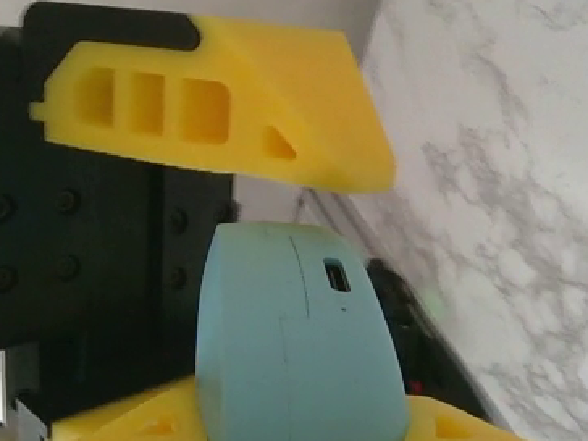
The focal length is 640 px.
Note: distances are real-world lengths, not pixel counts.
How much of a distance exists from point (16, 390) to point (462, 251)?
0.405 meters

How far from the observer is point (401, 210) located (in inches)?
23.47

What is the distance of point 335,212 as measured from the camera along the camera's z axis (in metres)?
0.731

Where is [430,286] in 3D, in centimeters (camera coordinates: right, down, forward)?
(11.6, 5.6, 54.5)

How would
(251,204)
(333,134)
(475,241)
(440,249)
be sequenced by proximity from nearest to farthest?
(333,134), (475,241), (440,249), (251,204)

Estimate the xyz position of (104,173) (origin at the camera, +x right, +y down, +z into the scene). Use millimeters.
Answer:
(-45, -11, 152)

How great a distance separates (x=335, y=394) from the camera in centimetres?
8.0

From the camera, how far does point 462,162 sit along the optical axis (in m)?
0.510

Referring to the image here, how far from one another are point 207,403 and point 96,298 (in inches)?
3.21

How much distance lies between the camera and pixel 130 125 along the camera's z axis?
0.111m

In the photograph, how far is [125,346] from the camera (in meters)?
0.166

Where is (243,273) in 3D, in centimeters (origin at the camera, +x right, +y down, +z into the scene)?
(-0.7, 0.7, 9.0)

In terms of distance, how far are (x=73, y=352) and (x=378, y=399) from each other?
4.00 inches

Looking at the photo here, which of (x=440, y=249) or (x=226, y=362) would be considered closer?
(x=226, y=362)

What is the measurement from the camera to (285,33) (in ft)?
0.341

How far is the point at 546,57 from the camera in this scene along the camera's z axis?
0.425m

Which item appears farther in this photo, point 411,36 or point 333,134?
point 411,36

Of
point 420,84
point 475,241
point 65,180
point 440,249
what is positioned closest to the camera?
point 65,180

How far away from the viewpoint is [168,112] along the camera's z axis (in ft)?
0.349

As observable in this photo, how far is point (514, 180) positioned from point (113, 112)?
15.29 inches

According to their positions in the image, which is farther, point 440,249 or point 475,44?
point 440,249

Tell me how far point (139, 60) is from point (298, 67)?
0.028 meters

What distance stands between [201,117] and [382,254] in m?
0.532
